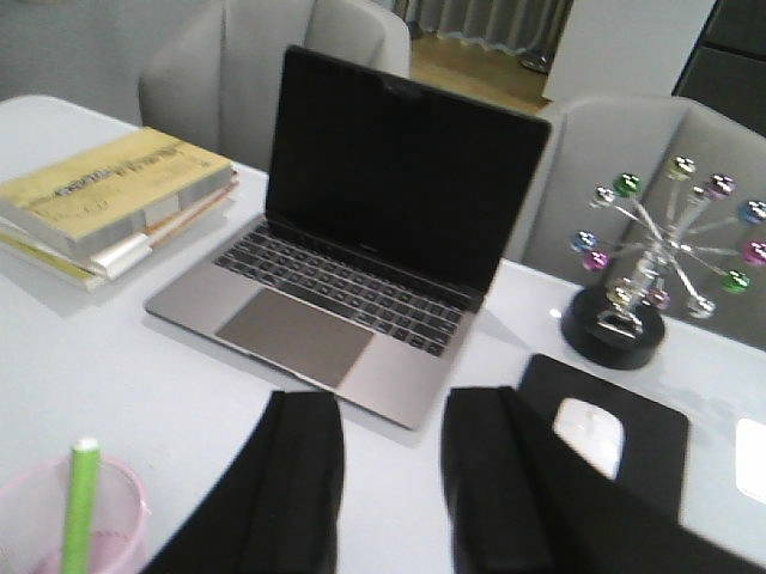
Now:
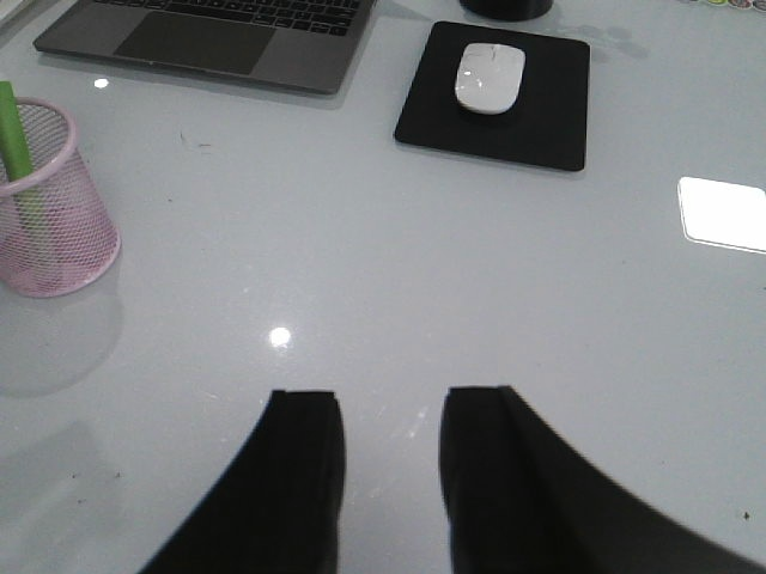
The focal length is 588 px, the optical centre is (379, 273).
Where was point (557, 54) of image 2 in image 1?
[655, 426]
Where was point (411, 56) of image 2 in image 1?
hidden
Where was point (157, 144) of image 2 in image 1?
[229, 459]
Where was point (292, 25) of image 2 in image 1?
[391, 332]
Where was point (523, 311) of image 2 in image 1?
out of view
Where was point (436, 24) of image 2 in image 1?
[533, 356]
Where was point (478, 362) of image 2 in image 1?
out of view
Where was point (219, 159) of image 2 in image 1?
hidden
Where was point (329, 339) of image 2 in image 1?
out of view
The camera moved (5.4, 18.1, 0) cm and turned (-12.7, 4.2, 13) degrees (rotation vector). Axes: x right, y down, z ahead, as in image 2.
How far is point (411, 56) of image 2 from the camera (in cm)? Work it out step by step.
In image 1: hidden, so can't triangulate
Depth: about 59.6 cm
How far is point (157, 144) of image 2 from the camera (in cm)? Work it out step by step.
In image 1: (229, 459)
Lens distortion: small
Without the rotation = (229, 459) rotated by (12.7, -4.2, -13) degrees = (221, 358)
Parallax in y = 358 - 144 = 214 px
Pixels from centre = 358 - 273 = 85 px
Depth = (focal length * move down - pixels from centre * move ahead) / parallax = (588 * 18.1 - 85 * 0) / 214 = (10642.8 - 0) / 214 = 10642.8 / 214 = 49.7 cm
